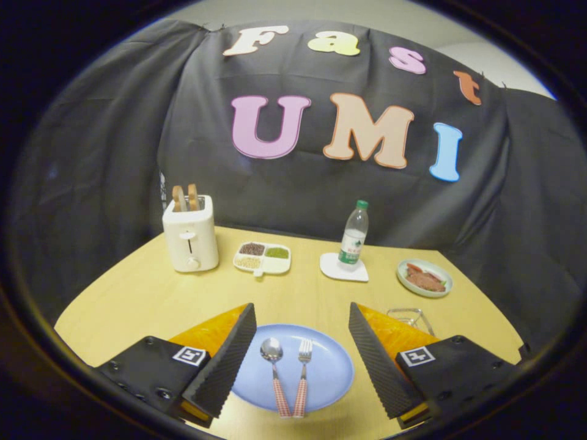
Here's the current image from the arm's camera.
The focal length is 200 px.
(1) Depth estimate for the surface at [460, 168], please.
A) 14.1 inches B) 46.1 inches C) 25.5 inches
Solution: C)
(2) Camera-to-surface at [284, 166] range?
A) 18.3 inches B) 11.2 inches C) 29.6 inches D) 48.1 inches
Solution: C)
(3) how much further is the surface at [430, 103] than the surface at [175, 282] from the cam
A) 12.2 inches B) 24.3 inches C) 6.1 inches
Solution: C)
(4) distance from camera to the surface at [314, 312]?
A) 34.1 inches B) 10.0 inches C) 15.1 inches D) 22.7 inches
Solution: C)
(5) So how far away from us is the surface at [217, 95] in this picture?
A) 35.6 inches B) 24.9 inches
Solution: B)
(6) Straight-line distance, the surface at [175, 282] to the surface at [460, 168]?
A) 46.0 inches B) 10.2 inches C) 21.7 inches
Solution: A)
(7) How far is the surface at [314, 312] away from the surface at [217, 95]?
A) 36.9 inches B) 76.5 inches
Solution: A)
(8) How far into the scene is the surface at [217, 124], counting from the camera?
A) 6.2 inches B) 27.1 inches C) 12.9 inches D) 56.9 inches
Solution: B)
